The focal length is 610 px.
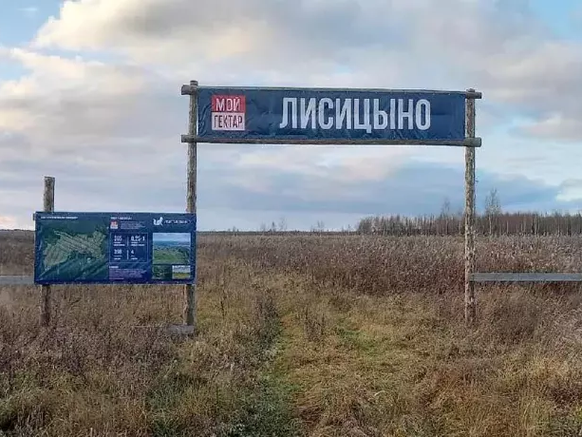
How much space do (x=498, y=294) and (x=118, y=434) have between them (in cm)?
778

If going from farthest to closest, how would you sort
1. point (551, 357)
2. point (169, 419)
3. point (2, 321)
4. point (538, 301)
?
1. point (538, 301)
2. point (2, 321)
3. point (551, 357)
4. point (169, 419)

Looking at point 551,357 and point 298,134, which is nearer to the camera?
point 551,357

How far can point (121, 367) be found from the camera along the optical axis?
256 inches

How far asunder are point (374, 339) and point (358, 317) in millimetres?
1641

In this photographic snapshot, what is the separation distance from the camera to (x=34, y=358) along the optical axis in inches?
264

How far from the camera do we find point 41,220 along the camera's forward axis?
8.95 m

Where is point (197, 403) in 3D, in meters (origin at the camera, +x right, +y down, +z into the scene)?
(-0.85, 1.67, 5.63)

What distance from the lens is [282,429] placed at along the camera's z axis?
5.45 meters

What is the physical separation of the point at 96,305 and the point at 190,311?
6.95 feet

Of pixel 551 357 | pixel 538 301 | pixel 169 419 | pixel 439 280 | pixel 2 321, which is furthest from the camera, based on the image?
pixel 439 280

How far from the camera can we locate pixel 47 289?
9197 mm

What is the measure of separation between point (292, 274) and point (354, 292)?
438 cm

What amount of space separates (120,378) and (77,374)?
57cm

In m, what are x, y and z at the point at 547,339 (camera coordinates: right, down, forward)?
(3.35, 1.58, 7.84)

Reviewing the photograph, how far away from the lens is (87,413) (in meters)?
5.26

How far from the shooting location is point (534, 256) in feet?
48.9

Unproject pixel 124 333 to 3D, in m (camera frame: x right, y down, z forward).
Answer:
(-2.13, 1.48, 8.05)

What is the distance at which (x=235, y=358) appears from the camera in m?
7.61

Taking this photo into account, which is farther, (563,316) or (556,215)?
(556,215)

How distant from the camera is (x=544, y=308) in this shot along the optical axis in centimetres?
996

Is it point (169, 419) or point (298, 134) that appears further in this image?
point (298, 134)

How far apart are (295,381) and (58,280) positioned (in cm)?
411
